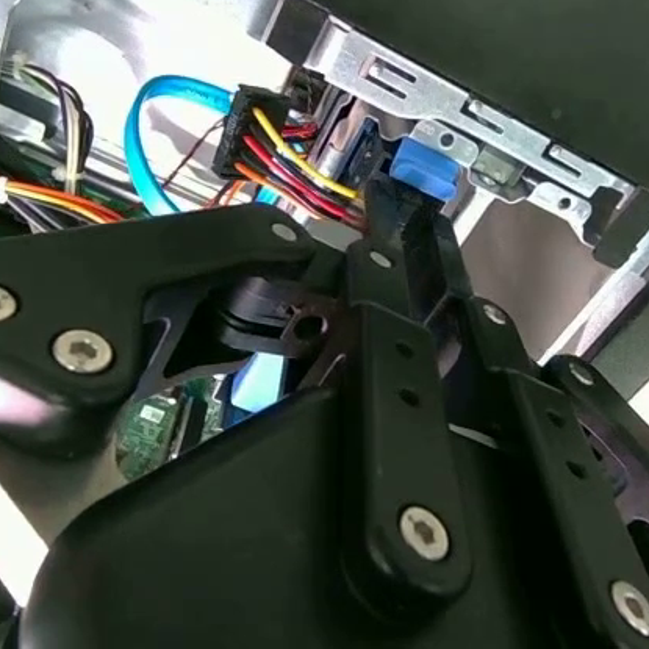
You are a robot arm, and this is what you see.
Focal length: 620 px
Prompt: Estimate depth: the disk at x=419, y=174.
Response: 151 mm

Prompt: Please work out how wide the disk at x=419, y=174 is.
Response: 10 mm

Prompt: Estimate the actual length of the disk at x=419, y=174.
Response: 17 mm

